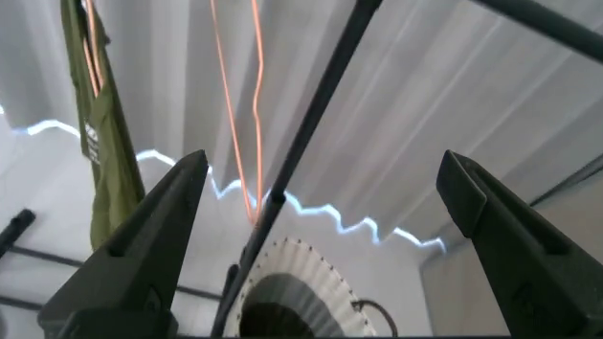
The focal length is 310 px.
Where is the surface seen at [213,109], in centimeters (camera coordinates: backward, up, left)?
(-113.4, 22.0, 32.1)

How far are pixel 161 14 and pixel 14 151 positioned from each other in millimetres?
819

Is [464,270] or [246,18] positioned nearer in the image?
[246,18]

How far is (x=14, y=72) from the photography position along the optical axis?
3.551ft

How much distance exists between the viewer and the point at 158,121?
1218mm

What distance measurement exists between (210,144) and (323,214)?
24.02 inches

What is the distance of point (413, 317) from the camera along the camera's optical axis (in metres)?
1.310

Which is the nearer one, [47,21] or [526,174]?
[47,21]

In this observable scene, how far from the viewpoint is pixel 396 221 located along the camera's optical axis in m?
1.463

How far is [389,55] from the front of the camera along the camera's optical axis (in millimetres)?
900

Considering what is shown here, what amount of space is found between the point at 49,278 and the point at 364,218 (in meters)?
1.216

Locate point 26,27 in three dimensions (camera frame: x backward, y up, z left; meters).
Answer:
(-1.000, 0.466, 0.903)

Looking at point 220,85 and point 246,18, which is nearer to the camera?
point 246,18

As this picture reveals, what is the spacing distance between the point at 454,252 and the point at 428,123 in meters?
0.649

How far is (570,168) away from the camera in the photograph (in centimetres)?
114.8

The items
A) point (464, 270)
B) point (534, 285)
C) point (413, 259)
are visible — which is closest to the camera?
point (534, 285)

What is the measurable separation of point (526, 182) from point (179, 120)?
1.386 m

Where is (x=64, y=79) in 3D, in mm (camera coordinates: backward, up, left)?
(-1109, 329, 862)

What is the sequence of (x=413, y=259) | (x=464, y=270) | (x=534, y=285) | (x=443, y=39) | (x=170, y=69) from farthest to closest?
(x=413, y=259) → (x=464, y=270) → (x=170, y=69) → (x=443, y=39) → (x=534, y=285)

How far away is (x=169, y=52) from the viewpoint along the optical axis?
987mm

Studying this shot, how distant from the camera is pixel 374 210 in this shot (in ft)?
4.698

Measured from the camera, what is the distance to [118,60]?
3.305 feet

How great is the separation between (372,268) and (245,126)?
846 mm
